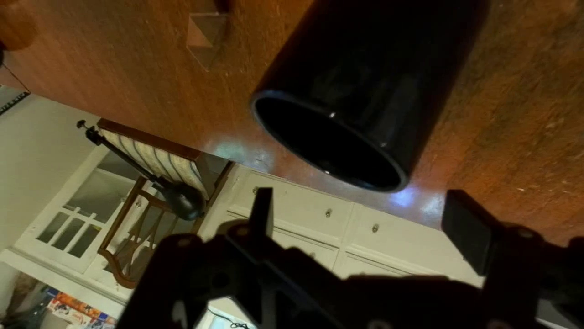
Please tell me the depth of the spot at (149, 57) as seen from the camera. 32.7 cm
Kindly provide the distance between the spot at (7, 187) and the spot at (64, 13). 166.7 cm
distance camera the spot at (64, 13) 32.5 cm
